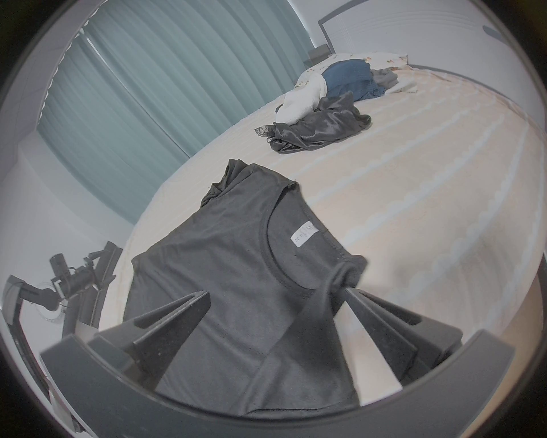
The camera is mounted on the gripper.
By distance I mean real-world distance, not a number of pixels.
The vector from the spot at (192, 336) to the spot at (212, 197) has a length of 297 mm.
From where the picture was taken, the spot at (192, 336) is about 159 mm away.
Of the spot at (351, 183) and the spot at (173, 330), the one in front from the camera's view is the spot at (173, 330).
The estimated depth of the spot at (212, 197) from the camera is 355 mm.
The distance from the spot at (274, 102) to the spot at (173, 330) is 1192 mm.
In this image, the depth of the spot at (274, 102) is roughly 866 mm.
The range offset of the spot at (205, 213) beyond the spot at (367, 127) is 96 mm.
